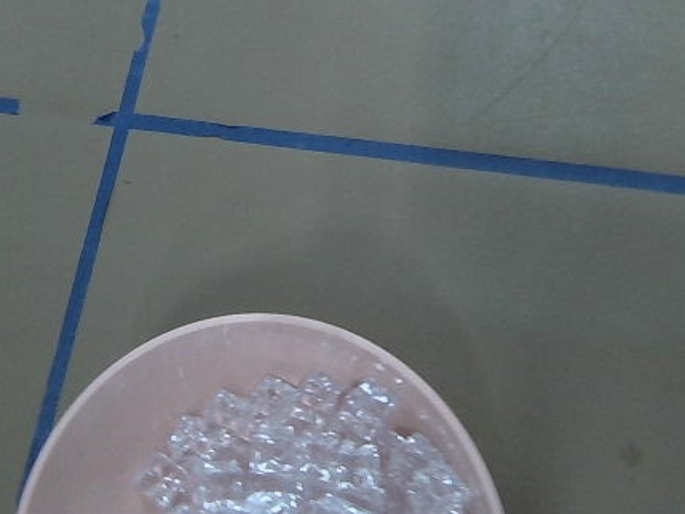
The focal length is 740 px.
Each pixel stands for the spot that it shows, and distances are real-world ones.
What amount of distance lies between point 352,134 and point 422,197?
0.182ft

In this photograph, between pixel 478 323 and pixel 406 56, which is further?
pixel 406 56

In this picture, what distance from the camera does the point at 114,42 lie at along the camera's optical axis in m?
0.464

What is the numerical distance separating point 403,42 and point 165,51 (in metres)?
0.147

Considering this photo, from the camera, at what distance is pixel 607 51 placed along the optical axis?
40.2cm

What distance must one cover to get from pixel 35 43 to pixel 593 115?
0.346 m

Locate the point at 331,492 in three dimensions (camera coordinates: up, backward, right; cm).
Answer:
(-10.8, -34.3, -0.5)

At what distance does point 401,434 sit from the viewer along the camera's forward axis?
34.4cm

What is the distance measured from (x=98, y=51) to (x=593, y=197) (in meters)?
0.312

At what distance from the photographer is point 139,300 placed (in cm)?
42.6

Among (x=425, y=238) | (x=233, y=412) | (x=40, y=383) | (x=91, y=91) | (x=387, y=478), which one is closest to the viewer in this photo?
(x=387, y=478)

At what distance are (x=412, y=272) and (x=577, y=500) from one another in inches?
5.54

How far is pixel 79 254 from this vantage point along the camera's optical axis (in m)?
0.439

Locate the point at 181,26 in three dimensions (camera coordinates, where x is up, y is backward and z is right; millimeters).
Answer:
(143, -457, -100)

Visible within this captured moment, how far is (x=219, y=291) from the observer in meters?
0.418

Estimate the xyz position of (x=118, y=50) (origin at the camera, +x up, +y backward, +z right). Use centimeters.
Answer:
(12.9, -46.2, -13.9)

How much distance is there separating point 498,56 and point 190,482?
0.280 m

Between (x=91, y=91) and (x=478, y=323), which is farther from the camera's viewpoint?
(x=91, y=91)

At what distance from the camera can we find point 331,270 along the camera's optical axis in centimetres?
40.7

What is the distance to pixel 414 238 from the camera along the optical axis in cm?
40.2

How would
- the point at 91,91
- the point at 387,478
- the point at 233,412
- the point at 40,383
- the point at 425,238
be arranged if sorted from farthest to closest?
the point at 91,91 > the point at 40,383 > the point at 425,238 > the point at 233,412 > the point at 387,478

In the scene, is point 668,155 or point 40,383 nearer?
point 668,155

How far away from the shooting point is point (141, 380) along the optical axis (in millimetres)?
332
